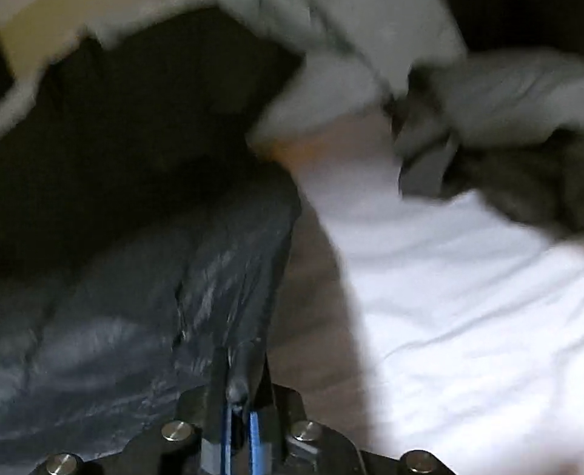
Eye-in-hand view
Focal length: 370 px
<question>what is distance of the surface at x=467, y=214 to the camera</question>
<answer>28 cm</answer>
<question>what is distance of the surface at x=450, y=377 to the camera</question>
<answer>18 cm</answer>
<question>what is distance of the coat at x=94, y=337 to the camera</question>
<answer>26 cm</answer>
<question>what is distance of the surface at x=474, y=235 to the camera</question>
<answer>26 cm</answer>
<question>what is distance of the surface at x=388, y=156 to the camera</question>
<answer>40 cm</answer>
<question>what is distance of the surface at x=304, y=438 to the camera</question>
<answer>8 cm</answer>
